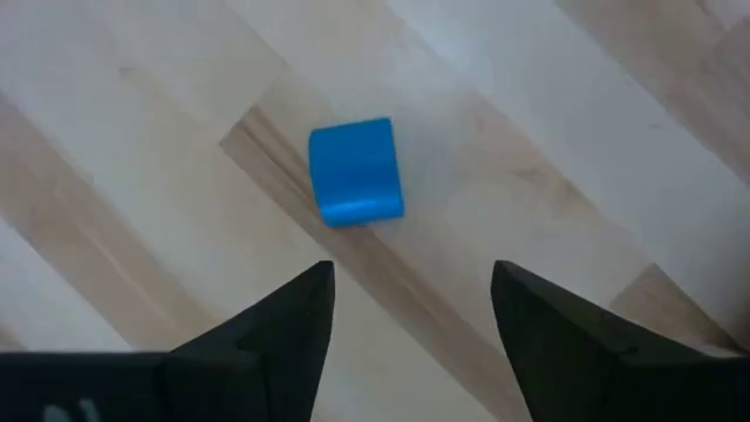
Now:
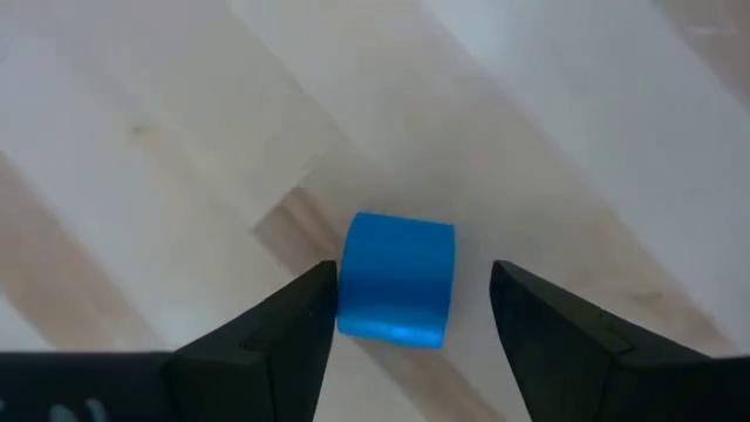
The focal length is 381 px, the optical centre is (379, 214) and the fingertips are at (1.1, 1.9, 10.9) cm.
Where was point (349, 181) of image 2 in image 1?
[294, 99]
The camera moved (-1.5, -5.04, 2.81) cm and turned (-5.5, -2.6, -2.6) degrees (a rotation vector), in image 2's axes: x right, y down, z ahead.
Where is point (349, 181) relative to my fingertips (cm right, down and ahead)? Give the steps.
In image 1: (294, 99)
Lens distortion: small
Without the rotation = (294, 99) rotated by (5.5, 2.6, 2.6) degrees = (316, 56)
Shift in y = 56 − 181 = -125 px
Pixels from centre = 56 − 214 = -158 px
Depth = (focal length × move down − pixels from centre × move ahead) / shift = (381 × (-5.04) − (-158) × 2.81) / (-125) = (-1920.24 − (-443.98)) / (-125) = -1476.26 / (-125) = 11.8 cm
Right of the camera = (x − centre x) × depth / focal length = (349 − 379) × 11.8 / 381 = -0.9 cm
Down from the camera = (y − centre y) × depth / focal length = (181 − 214) × 11.8 / 381 = -1.0 cm
Offset = (right, down, depth) − fingertips = (-0.9, -1.0, 11.8) − (1.1, 1.9, 10.9) = (-2.0, -2.9, 0.9) cm
Would the fingertips close on that exact spot? no
